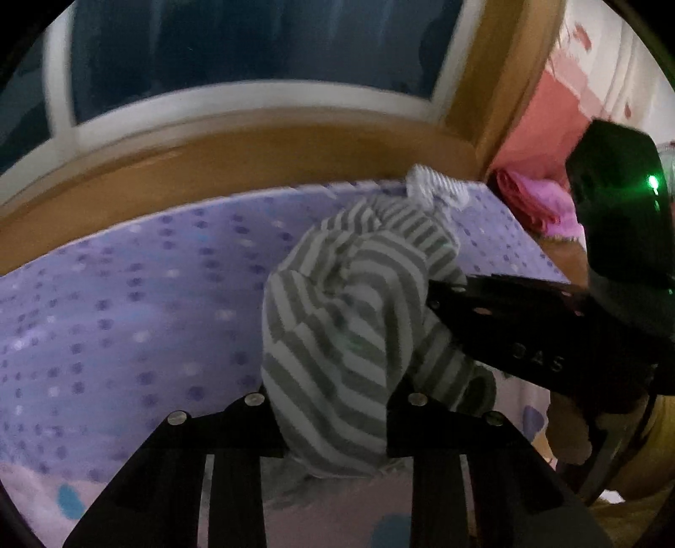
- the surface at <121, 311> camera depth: 17.6 cm
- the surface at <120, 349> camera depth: 15.7 cm
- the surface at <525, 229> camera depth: 42.4 cm
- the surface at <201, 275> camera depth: 21.9 cm
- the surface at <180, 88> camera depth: 22.5 cm
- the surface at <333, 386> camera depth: 8.2 cm
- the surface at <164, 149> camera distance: 21.4 cm
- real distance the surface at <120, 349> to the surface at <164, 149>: 21.5 cm
